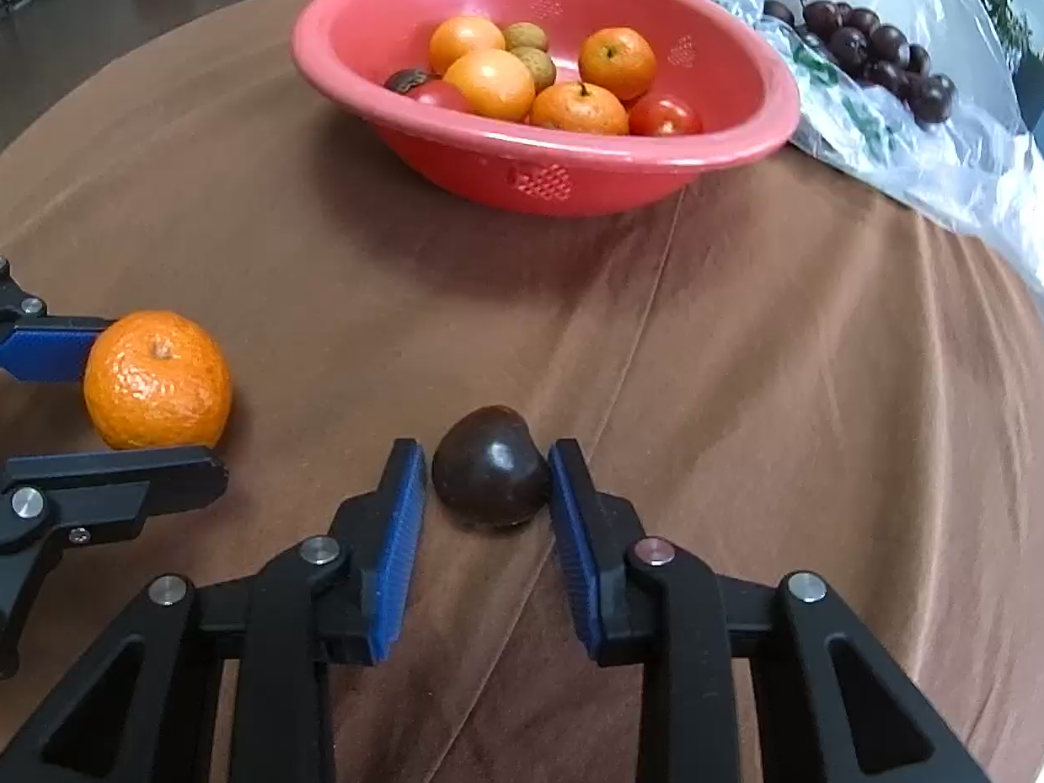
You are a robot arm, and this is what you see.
**If you widened the canvas to add room next to the red tomato at (652,113) on the side away from the large orange at (156,376), which edge would you extend, left or right? Return JSON.**
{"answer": "right"}

**Switching this landscape shot to portrait by rotating it 90 degrees to the right, is the dark round fruit at (489,470) below or above the red tomato at (652,113)? Return JSON.**
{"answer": "above"}

**Reading the scene right to left like a line of text, which comes first, the large orange at (156,376) or the dark round fruit at (489,470)? Return JSON.**
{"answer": "the dark round fruit"}

**When handing tools across in bottom-to-top image order, which of the large orange at (156,376) or the red tomato at (652,113) passes over first? Return JSON.**
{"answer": "the large orange"}

